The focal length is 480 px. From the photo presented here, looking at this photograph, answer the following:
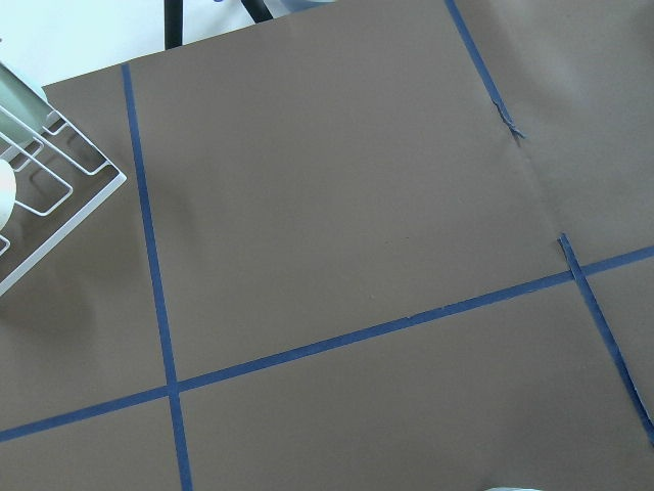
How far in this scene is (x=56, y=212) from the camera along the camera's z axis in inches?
20.40

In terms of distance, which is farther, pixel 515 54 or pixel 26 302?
pixel 515 54

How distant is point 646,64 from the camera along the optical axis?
1.694ft

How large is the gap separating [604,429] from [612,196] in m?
0.221

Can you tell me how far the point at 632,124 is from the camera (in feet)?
1.626

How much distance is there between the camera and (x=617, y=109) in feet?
1.648

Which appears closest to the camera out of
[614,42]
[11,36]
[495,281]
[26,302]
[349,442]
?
[349,442]

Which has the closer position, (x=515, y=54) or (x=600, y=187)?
(x=600, y=187)

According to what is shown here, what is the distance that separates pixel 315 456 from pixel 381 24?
0.479 m

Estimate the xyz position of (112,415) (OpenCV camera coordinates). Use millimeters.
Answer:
(-203, 158, 448)

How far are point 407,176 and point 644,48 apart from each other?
1.002ft

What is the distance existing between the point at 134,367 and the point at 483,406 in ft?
1.080

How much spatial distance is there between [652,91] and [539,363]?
32.3 centimetres

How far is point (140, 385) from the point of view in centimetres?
45.5

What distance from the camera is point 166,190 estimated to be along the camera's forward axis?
0.519m

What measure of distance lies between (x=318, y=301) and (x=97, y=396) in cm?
23.0

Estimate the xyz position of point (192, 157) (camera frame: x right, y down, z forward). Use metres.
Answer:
(-0.150, -0.102, 0.529)

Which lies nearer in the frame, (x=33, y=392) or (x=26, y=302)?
(x=33, y=392)

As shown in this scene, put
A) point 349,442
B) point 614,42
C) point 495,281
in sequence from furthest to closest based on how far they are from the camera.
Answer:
point 614,42, point 495,281, point 349,442

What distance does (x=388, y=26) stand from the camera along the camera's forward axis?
0.563 metres

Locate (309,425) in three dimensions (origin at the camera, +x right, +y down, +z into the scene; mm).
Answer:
(-17, 160, 430)

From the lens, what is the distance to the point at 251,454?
42.7 cm

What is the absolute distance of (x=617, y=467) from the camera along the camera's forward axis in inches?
15.60
